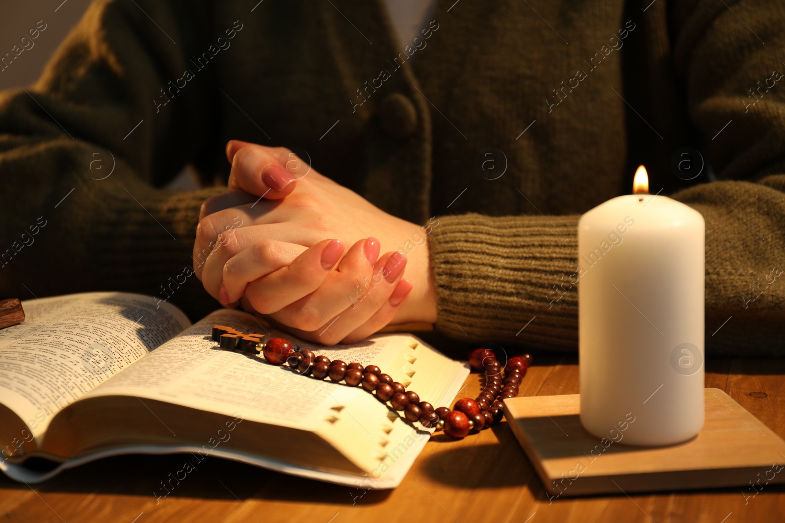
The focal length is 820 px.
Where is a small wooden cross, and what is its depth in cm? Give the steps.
Position in the image: (237, 339)
Endpoints: (212, 333), (264, 346)
Apparent span = sqrt((264 - 212)**2 + (346 - 333)**2) = 54 px
Actual span ~ 3.4 cm
Depth = focal length * actual span / apparent span = 820 * 3.4 / 54 = 51.6 cm
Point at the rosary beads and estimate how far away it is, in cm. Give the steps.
Position in the image: (393, 389)
Endpoints: (212, 337), (513, 396)
Apparent span = sqrt((513 - 212)**2 + (396 - 337)**2) = 307 px
Actual span ~ 18.7 cm
Depth = focal length * actual span / apparent span = 820 * 18.7 / 307 = 49.9 cm
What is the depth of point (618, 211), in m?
0.42
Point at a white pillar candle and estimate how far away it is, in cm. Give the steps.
Position in the image: (641, 318)
Endpoints: (641, 165), (643, 443)
Apparent span = sqrt((643 - 641)**2 + (443 - 165)**2) = 278 px
Actual span ~ 14.5 cm
Depth = focal length * actual span / apparent span = 820 * 14.5 / 278 = 42.8 cm
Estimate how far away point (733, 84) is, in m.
0.70
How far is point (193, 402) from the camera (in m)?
0.44
